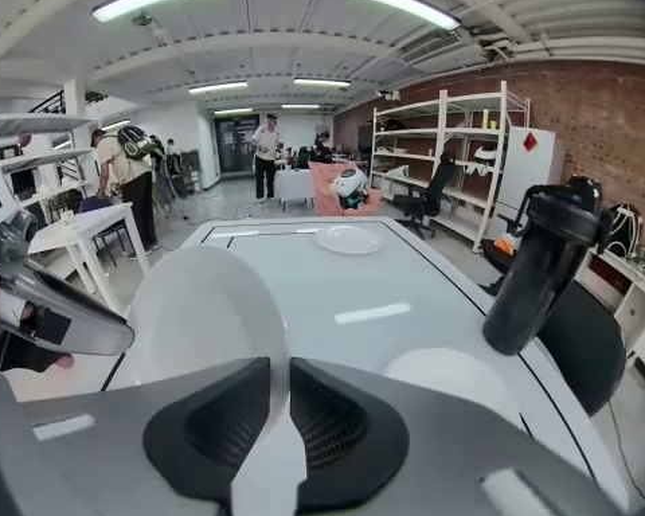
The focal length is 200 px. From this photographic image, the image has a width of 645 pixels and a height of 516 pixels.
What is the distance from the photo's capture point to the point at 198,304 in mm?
141

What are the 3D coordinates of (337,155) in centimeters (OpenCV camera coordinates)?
(59.9, -340.8, 645.6)

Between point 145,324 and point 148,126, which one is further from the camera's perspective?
point 148,126

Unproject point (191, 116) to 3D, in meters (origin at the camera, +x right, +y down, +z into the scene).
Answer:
(-3.426, -3.992, 4.191)

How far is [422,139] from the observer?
11.472ft

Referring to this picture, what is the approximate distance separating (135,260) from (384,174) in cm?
453.0

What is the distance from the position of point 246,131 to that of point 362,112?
11.543 feet

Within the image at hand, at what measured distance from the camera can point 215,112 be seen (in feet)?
16.070

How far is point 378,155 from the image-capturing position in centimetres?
424.3

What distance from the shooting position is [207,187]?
5206 mm

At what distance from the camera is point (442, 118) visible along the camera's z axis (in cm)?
240.6

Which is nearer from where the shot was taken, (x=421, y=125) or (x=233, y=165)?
(x=421, y=125)

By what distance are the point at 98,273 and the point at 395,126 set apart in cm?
490.6

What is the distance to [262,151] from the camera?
3316 mm

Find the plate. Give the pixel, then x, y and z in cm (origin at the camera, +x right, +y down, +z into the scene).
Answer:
(203, 312), at (-9.4, 4.4, 14.2)

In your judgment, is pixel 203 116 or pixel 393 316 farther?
pixel 203 116

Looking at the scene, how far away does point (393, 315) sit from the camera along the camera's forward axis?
0.278 metres

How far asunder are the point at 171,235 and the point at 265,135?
2356 millimetres
